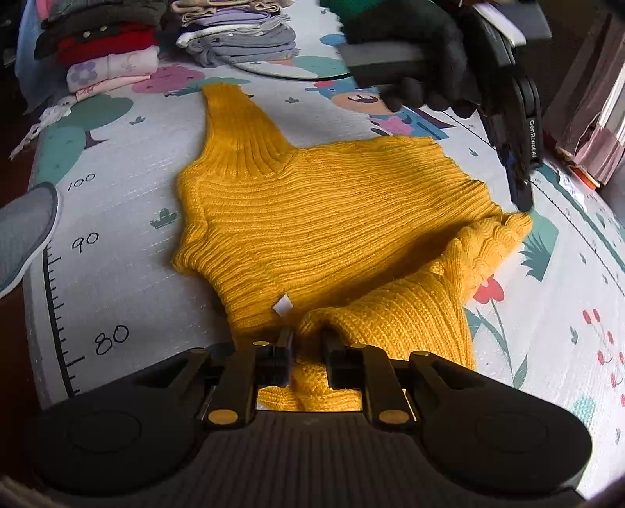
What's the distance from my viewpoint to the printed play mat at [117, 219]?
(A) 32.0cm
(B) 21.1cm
(B) 21.1cm
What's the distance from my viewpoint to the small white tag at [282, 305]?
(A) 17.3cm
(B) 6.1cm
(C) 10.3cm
(A) 17.3cm
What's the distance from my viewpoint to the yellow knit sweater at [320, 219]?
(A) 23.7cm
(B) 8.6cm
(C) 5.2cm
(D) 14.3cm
(A) 23.7cm
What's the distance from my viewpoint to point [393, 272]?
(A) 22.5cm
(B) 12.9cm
(A) 22.5cm
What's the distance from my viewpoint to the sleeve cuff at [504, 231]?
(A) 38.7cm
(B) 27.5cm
(B) 27.5cm
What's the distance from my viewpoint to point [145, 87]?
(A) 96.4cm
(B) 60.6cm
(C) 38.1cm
(C) 38.1cm
